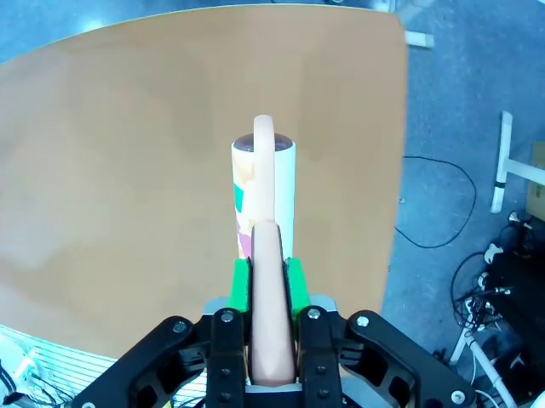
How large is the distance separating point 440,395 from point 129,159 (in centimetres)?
44.6

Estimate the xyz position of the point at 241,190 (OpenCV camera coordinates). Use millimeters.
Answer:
(-23, -14, 227)

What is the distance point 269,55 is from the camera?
36.4 cm

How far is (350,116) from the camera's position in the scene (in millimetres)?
381

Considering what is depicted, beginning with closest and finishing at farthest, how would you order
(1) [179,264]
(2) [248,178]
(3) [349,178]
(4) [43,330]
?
(2) [248,178], (3) [349,178], (1) [179,264], (4) [43,330]

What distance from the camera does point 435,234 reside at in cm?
122.9

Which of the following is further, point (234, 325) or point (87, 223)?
point (87, 223)

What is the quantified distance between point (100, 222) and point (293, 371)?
43.4 cm

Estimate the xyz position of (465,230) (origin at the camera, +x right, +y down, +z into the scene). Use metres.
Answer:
(0.873, 0.095, 1.220)

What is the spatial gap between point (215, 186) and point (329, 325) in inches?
12.62

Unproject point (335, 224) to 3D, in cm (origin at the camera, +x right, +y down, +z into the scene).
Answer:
(8.6, 2.1, 42.1)

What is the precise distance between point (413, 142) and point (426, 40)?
0.430m

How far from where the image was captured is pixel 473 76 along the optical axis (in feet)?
3.408

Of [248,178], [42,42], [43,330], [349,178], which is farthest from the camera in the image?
[42,42]

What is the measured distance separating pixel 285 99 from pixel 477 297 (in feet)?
4.743

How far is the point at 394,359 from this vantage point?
106 mm

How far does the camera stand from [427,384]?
0.297 ft

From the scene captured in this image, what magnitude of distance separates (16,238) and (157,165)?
0.375 m

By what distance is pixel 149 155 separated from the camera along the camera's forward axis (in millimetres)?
410

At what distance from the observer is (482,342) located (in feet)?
4.545

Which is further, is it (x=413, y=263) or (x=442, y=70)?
(x=413, y=263)

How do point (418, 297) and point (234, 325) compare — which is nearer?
point (234, 325)

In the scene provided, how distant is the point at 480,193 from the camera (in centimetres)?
117.2
